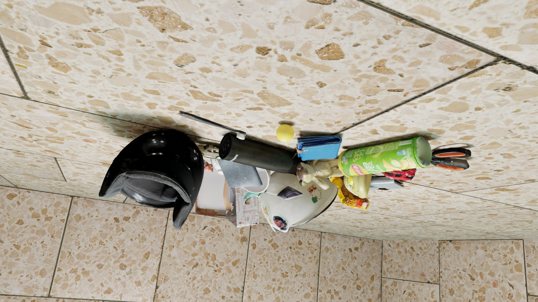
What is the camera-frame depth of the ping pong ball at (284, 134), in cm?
86.2
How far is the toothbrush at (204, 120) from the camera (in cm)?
90.6
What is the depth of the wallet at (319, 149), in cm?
95.3
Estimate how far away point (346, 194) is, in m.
1.259
